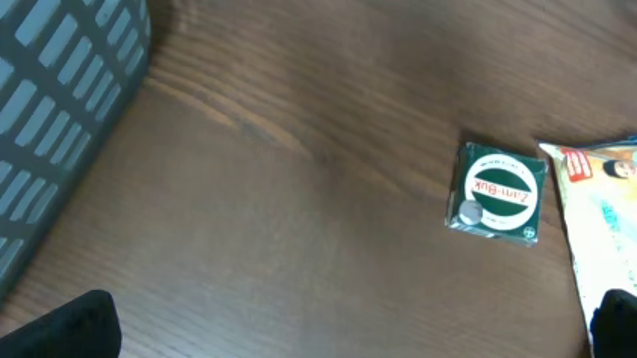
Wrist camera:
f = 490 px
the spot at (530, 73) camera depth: 40.2 centimetres.
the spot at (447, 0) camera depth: 41.5 centimetres.
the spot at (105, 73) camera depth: 30.0 centimetres.
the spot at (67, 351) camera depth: 8.7 centimetres.
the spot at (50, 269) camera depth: 35.1 centimetres.
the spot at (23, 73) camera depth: 22.0 centimetres.
